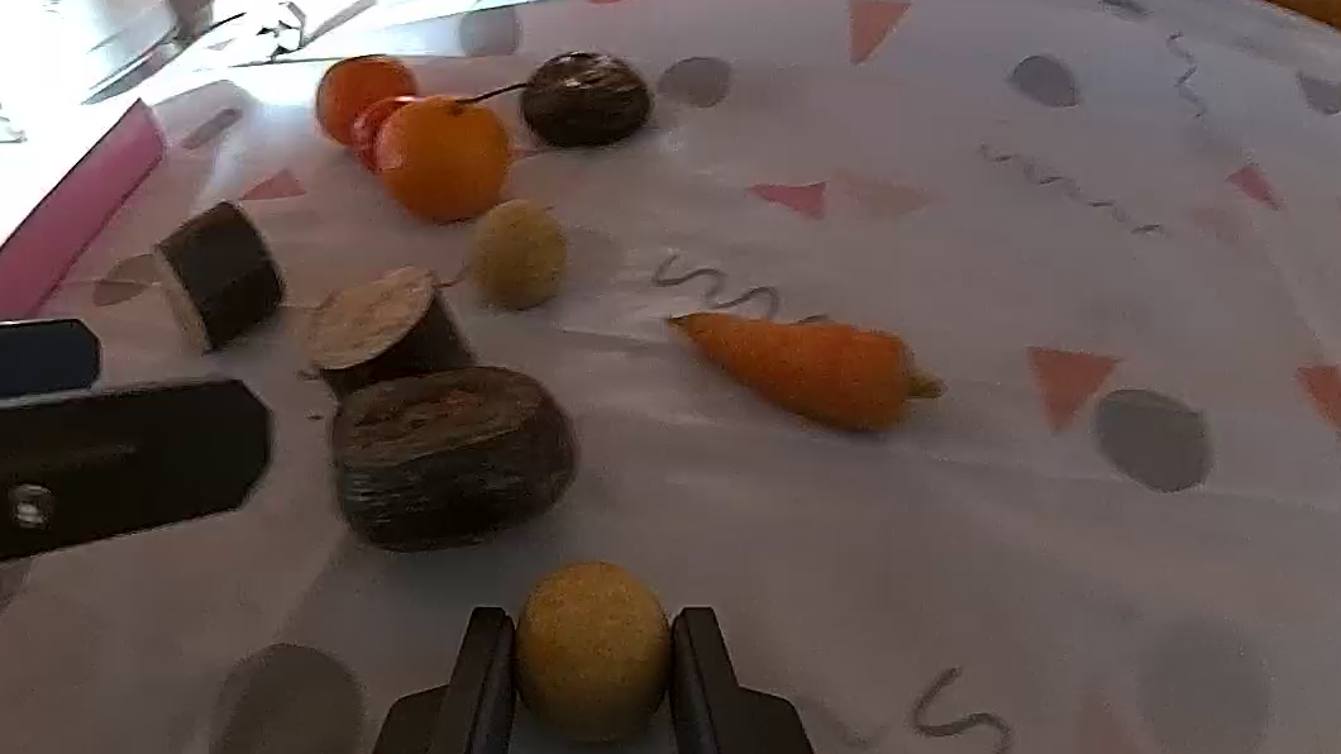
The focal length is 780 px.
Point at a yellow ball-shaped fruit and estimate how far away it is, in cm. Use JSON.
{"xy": [592, 650], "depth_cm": 10.6}
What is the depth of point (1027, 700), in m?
0.109
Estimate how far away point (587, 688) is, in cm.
10.5
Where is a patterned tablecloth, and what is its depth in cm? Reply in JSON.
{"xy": [1178, 249], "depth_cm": 17.8}
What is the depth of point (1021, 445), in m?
0.144
